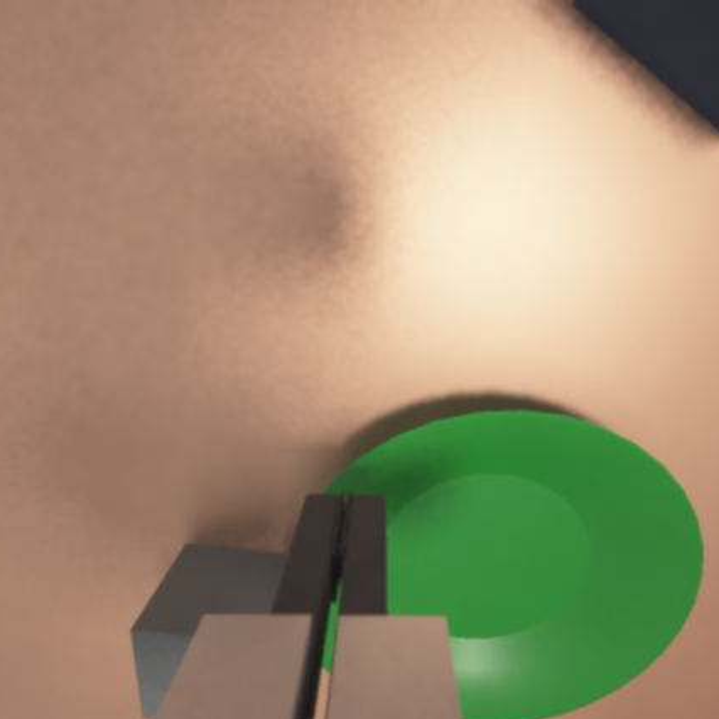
Operator: I want to know the distance between the gripper fingertips and the plate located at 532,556.
Robot: about 9.7 cm
Operator: lateral offset of the cube located at 186,603 from the end effector's fingertips.
Robot: left 6.2 cm
Operator: Should the jaws be shifted right to match up with the surface at 262,318?
Robot: nope
